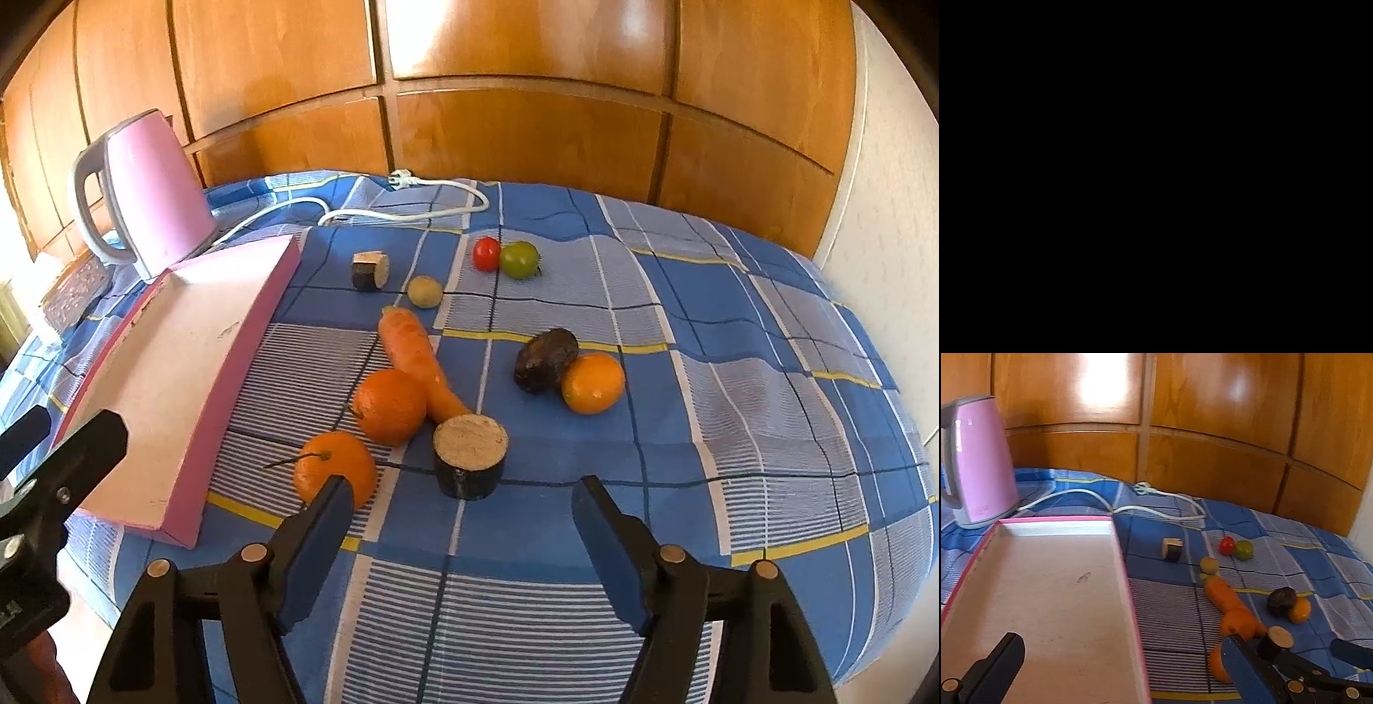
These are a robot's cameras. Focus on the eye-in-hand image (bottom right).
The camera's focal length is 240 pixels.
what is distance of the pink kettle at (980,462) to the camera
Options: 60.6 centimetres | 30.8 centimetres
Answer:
30.8 centimetres
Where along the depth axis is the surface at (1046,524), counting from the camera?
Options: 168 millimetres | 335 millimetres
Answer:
335 millimetres
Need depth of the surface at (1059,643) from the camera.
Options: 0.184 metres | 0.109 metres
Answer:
0.184 metres
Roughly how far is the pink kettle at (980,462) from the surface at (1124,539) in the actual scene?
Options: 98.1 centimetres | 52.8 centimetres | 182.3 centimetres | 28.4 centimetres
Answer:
28.4 centimetres
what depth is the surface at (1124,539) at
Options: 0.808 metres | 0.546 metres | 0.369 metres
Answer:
0.369 metres
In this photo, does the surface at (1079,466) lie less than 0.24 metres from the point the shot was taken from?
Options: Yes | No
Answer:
No
